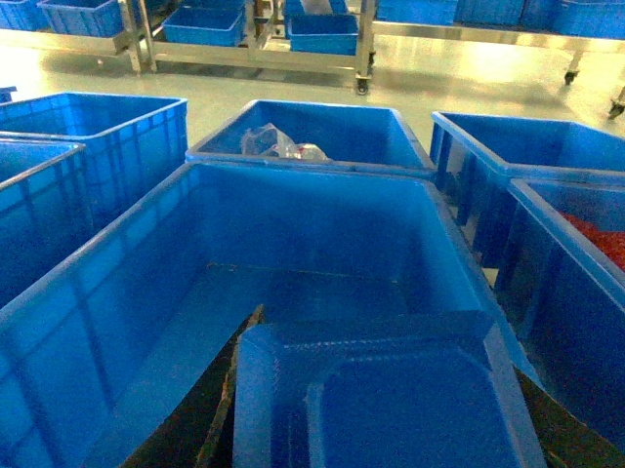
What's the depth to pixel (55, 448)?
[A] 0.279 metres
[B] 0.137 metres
A
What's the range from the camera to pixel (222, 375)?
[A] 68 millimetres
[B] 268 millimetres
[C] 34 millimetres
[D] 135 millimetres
A
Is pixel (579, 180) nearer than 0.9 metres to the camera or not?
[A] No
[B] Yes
B
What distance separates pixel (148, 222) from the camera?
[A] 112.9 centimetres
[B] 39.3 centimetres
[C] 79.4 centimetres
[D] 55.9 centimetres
B
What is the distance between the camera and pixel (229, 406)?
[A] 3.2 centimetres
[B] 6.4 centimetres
B
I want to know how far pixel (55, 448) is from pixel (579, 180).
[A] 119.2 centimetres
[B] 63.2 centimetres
B
